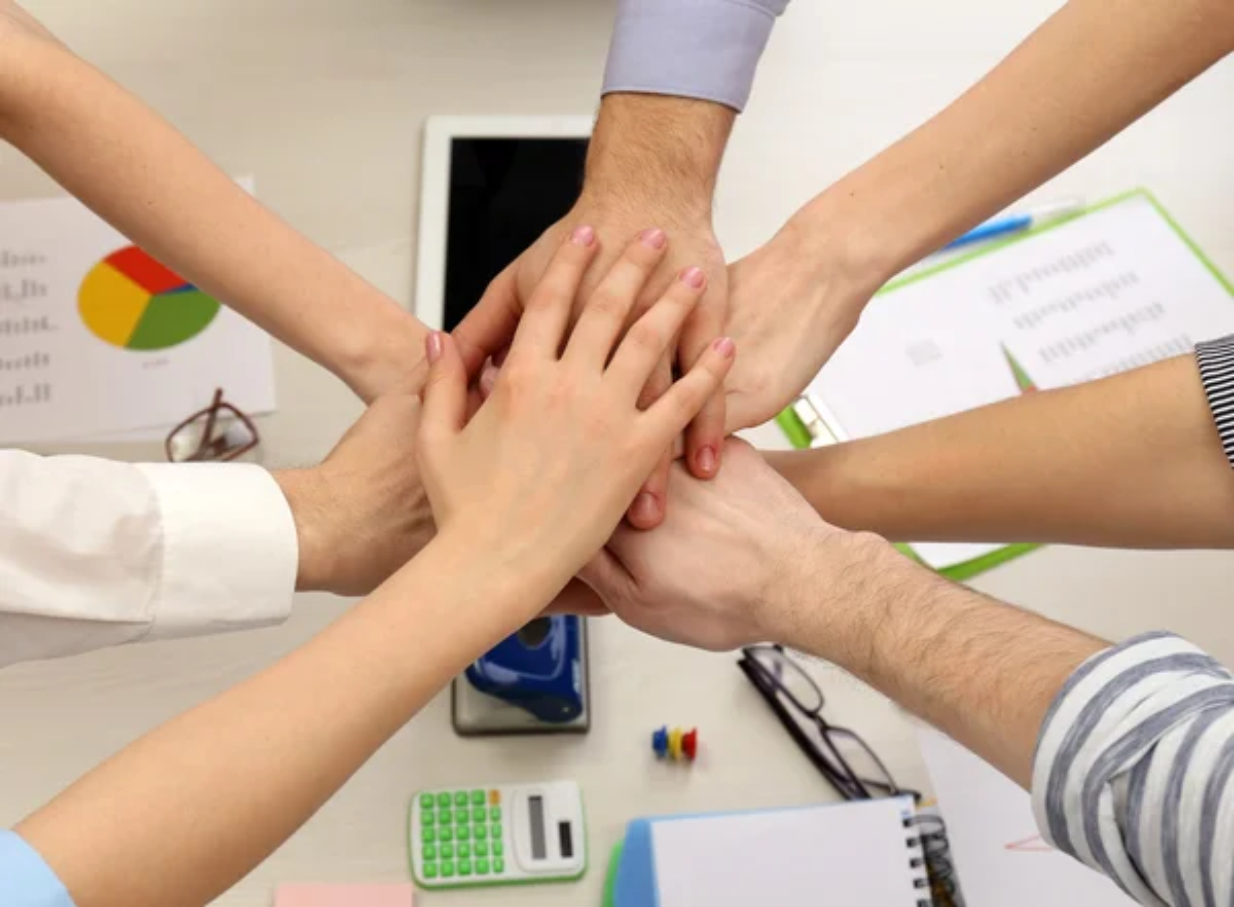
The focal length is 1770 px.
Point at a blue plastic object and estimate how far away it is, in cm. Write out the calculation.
Pixel: (537, 669)
Edges: (472, 683), (581, 659)
Size in the image = sqrt((581 - 472)^2 + (683 - 659)^2) = 112 px
Actual size ≈ 6.8 cm
Depth = focal length * actual size / size in the image = 1770 * 6.8 / 112 = 107.5 cm
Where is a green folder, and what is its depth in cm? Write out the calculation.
Pixel: (1023, 379)
Edges: (899, 548), (1134, 190)
Size in the image = sqrt((1134 - 899)^2 + (548 - 190)^2) = 428 px
Actual size ≈ 29.1 cm
Depth = focal length * actual size / size in the image = 1770 * 29.1 / 428 = 120.3 cm
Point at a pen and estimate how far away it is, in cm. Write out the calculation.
Pixel: (1019, 223)
Edges: (942, 247), (1082, 202)
Size in the image = sqrt((1082 - 942)^2 + (247 - 202)^2) = 147 px
Actual size ≈ 10.5 cm
Depth = focal length * actual size / size in the image = 1770 * 10.5 / 147 = 126.4 cm
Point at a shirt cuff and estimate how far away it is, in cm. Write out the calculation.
Pixel: (221, 550)
Edges: (219, 463), (225, 630)
Size in the image = sqrt((225 - 219)^2 + (630 - 463)^2) = 167 px
Actual size ≈ 9.2 cm
Depth = focal length * actual size / size in the image = 1770 * 9.2 / 167 = 97.5 cm
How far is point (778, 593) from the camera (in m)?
1.01
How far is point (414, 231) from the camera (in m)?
1.27
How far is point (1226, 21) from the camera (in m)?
1.06
